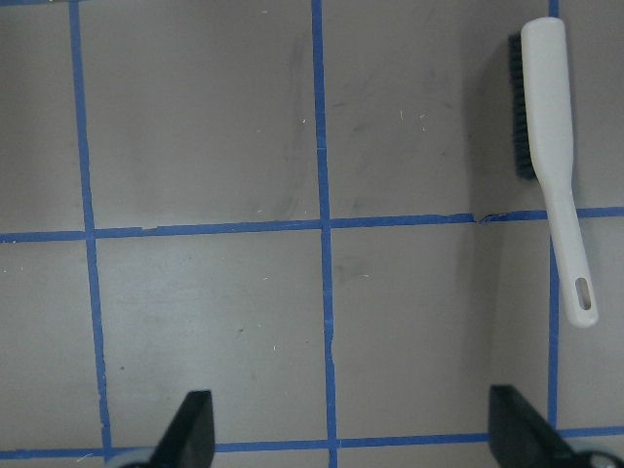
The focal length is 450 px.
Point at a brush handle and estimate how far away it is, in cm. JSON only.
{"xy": [544, 53], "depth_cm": 40.6}
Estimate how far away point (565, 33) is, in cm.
45.0
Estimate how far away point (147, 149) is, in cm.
46.3
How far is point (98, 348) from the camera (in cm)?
48.2
